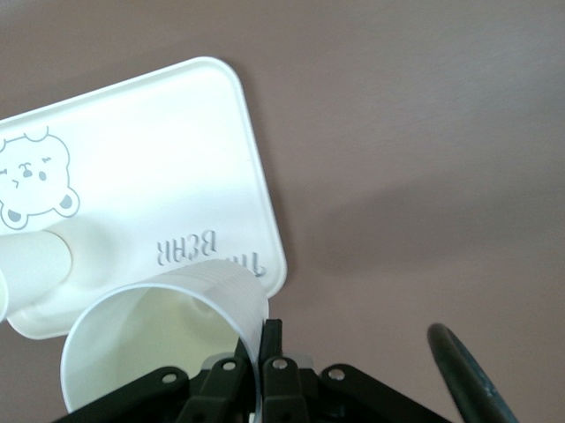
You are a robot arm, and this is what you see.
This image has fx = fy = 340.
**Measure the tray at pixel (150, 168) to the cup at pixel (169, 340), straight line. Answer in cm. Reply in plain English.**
A straight line from the tray at pixel (150, 168) to the cup at pixel (169, 340) would be 18.2cm long.

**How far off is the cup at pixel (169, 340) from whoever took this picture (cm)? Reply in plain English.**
The distance between the lens and the cup at pixel (169, 340) is 19.4cm.

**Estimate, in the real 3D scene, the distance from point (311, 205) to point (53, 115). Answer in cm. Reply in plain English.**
The distance of point (311, 205) from point (53, 115) is about 26.2cm.

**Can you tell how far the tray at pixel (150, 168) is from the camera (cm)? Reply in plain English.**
The depth of the tray at pixel (150, 168) is 32.2cm.

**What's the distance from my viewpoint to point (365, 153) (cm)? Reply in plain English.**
From where the picture was taken, point (365, 153) is about 29.5cm away.

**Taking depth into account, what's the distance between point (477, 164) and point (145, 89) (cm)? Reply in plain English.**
Taking depth into account, point (477, 164) and point (145, 89) are 29.8cm apart.

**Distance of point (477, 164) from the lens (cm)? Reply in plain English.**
Point (477, 164) has a depth from the camera of 28.3cm.

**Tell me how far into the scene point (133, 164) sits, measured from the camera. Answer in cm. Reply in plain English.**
From the viewpoint of this photo, point (133, 164) is 32.4cm away.

